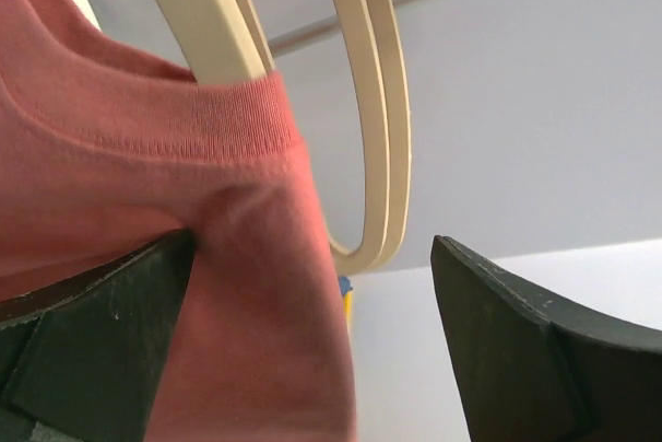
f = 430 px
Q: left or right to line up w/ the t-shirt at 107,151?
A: Left, as far as I can tell.
